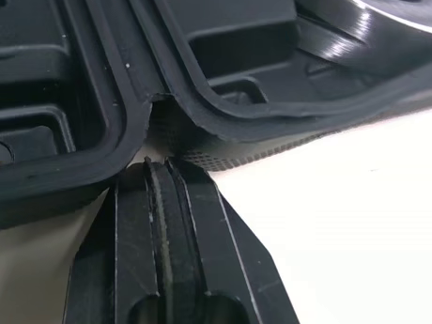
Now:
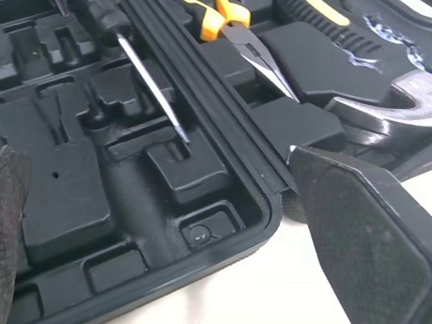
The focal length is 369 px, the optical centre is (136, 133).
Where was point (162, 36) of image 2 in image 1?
out of view
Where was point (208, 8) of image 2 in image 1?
out of view
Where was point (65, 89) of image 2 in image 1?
out of view
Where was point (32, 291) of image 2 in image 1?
out of view
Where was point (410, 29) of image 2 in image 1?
out of view
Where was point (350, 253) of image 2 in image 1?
on the gripper
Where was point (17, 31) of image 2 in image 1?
out of view
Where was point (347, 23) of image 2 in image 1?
out of view
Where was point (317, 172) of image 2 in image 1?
on the gripper
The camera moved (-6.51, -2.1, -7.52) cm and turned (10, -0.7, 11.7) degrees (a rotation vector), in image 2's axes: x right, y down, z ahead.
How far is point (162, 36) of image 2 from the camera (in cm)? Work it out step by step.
Same point in image 1: out of view, so can't triangulate
Depth by eye ≈ 22.3 cm
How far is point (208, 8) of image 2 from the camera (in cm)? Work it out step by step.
Same point in image 1: out of view, so can't triangulate
Depth by eye ≈ 23.7 cm
